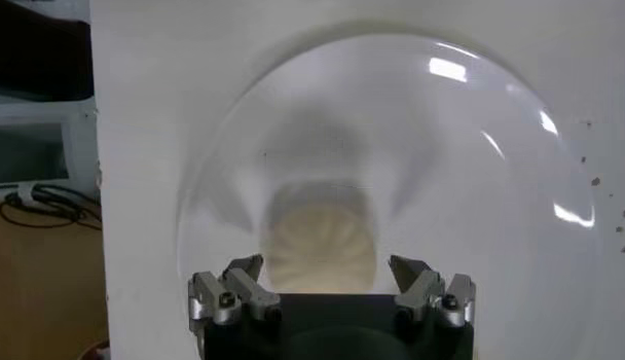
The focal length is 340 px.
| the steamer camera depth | not in the image |
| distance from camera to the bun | 25.8 centimetres |
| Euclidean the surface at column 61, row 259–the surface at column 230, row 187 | 93.2 centimetres |
